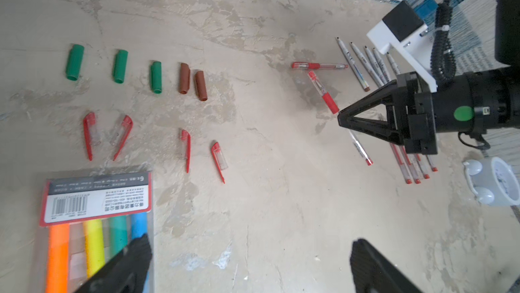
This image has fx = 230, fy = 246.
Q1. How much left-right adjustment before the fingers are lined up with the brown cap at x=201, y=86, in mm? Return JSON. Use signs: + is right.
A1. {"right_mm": -72}

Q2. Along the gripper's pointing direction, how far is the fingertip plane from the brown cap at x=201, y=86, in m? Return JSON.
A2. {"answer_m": 0.247}

